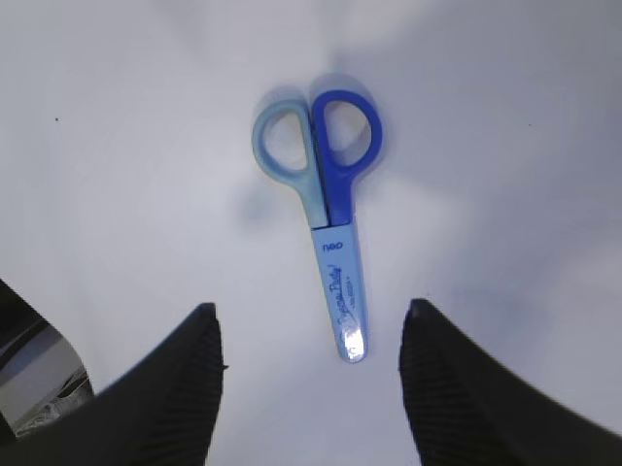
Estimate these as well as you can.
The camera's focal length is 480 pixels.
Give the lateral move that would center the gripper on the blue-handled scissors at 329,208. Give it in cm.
1.1 cm to the right, more or less.

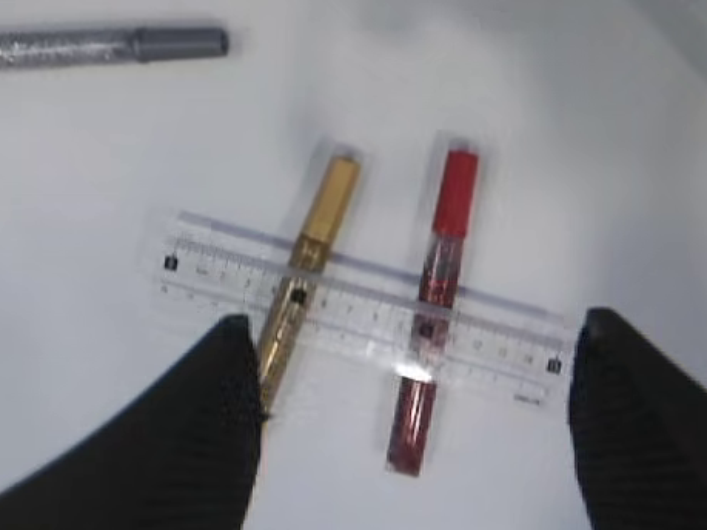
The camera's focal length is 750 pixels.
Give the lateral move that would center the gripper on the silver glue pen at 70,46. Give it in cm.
12.6 cm to the left, more or less.

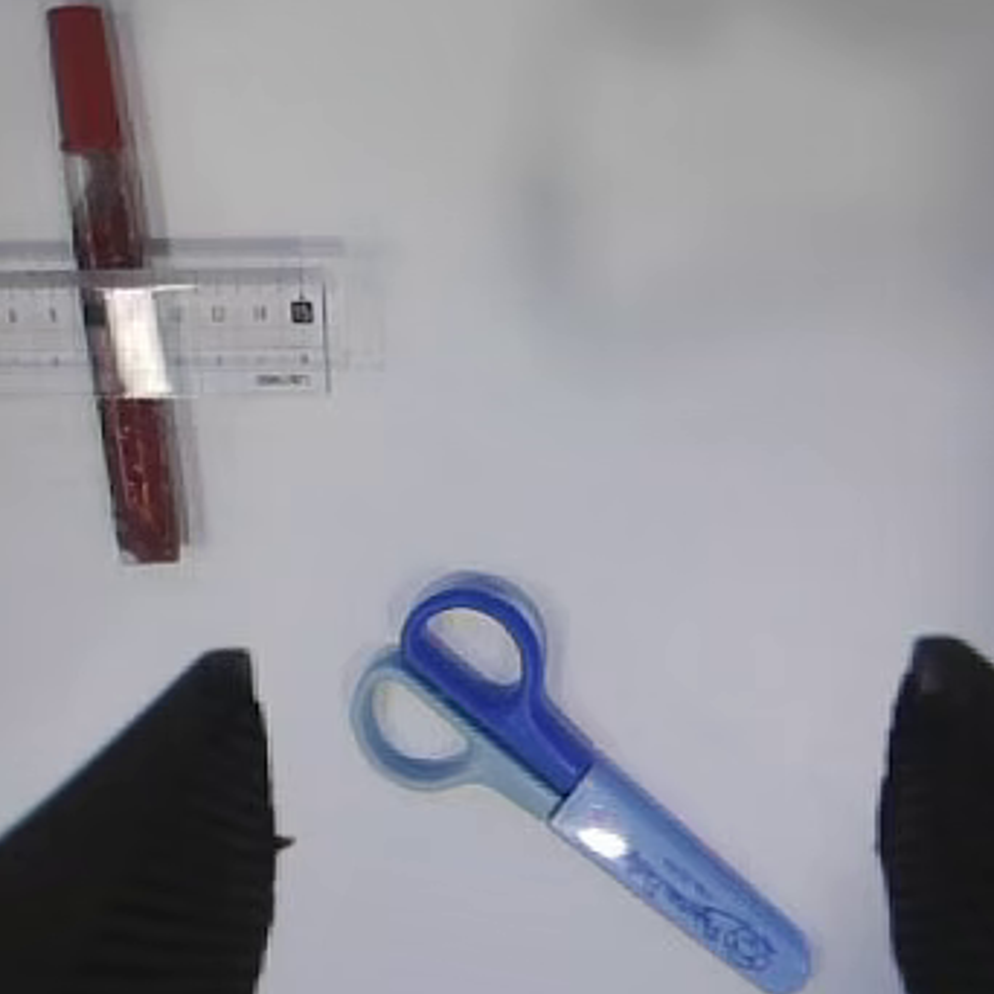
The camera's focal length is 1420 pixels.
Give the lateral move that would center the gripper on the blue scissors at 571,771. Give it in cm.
0.3 cm to the right, more or less.

